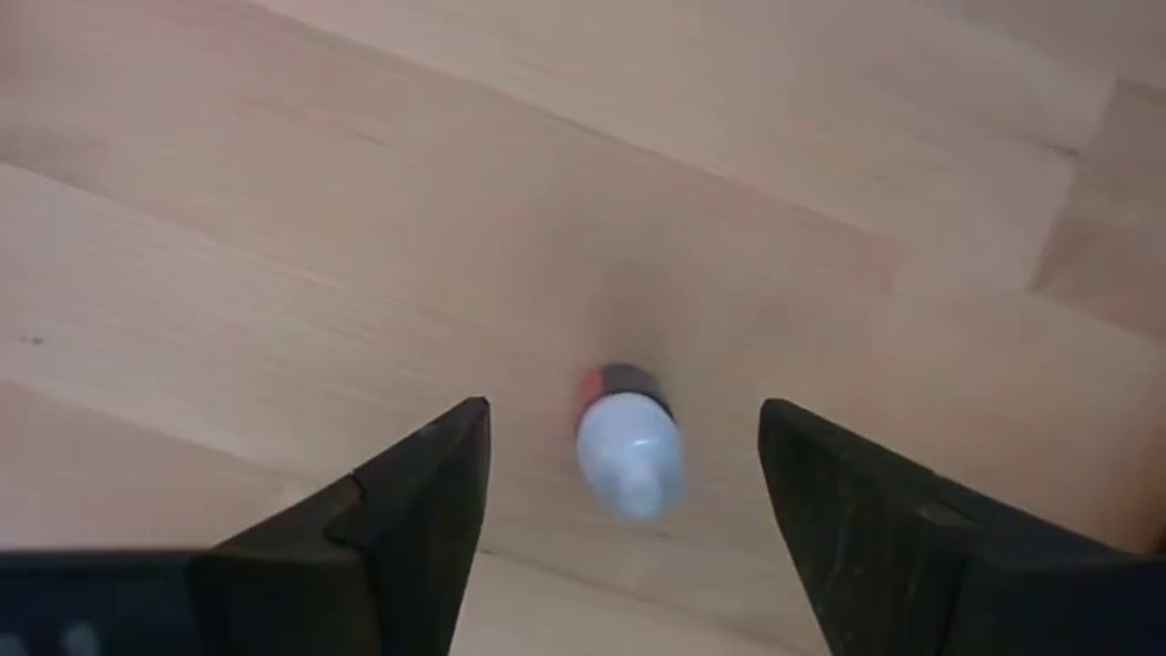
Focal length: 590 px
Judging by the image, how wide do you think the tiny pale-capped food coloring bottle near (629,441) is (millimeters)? It's about 20 millimeters across.
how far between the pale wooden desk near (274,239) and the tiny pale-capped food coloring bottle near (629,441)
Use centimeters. It's about 8.5 centimeters.
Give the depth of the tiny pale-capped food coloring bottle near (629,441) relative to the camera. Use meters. Depth: 0.109 meters.
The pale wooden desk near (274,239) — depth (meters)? Roughly 0.124 meters from the viewpoint.
